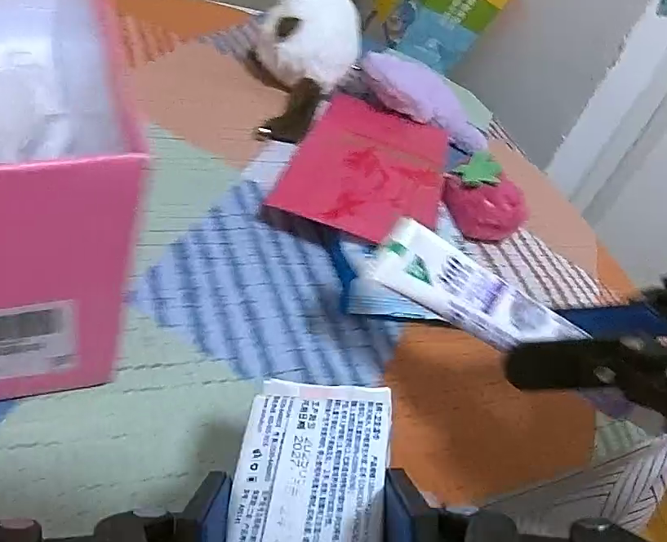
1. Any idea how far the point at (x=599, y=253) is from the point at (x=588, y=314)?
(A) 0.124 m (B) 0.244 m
B
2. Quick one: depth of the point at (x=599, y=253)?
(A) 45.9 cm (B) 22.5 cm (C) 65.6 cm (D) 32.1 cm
A
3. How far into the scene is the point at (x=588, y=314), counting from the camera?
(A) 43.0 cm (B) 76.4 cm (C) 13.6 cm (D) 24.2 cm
D
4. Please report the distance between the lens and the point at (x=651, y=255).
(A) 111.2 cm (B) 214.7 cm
A
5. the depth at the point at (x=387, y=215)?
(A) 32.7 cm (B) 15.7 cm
A
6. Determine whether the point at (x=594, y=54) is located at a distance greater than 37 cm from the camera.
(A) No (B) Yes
B
